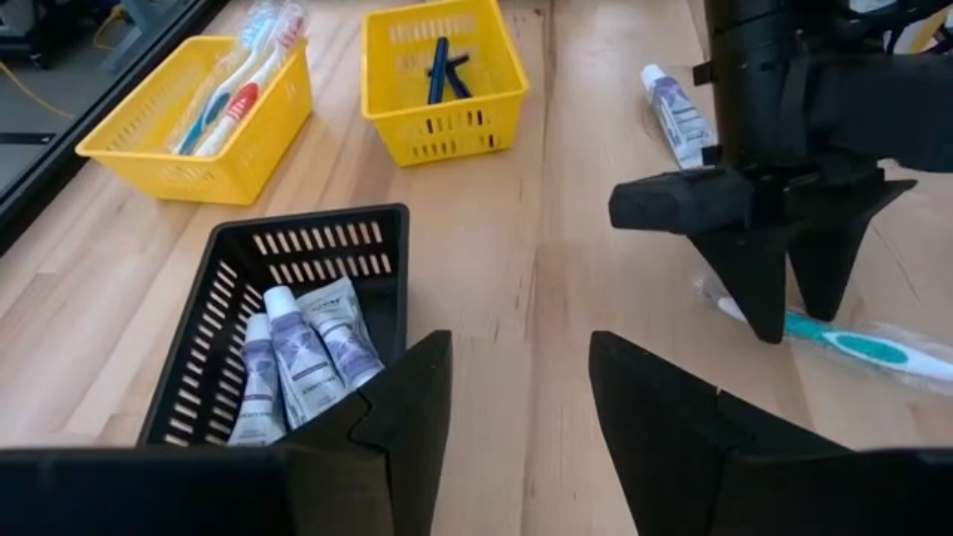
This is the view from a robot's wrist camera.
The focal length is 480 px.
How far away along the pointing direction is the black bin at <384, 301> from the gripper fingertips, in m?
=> 0.174
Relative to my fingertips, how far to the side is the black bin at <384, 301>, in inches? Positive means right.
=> -2.7
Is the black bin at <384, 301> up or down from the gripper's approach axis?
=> down
